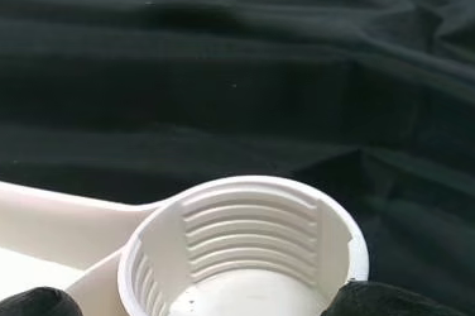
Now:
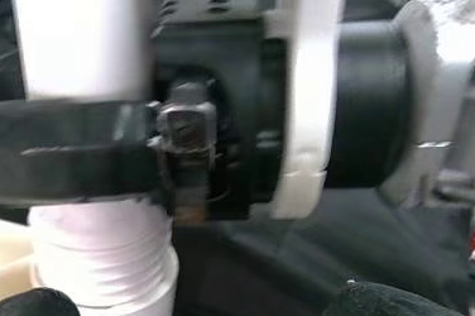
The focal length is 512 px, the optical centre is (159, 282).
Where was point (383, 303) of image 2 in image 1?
on the gripper
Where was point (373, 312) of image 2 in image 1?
on the gripper
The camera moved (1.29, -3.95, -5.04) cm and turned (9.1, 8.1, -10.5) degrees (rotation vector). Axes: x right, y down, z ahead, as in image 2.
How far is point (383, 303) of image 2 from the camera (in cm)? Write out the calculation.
In image 1: it moves with the camera, so can't triangulate
Depth: about 8.1 cm
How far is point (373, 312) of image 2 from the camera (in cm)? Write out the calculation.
In image 1: it moves with the camera, so can't triangulate
Depth: about 8.1 cm
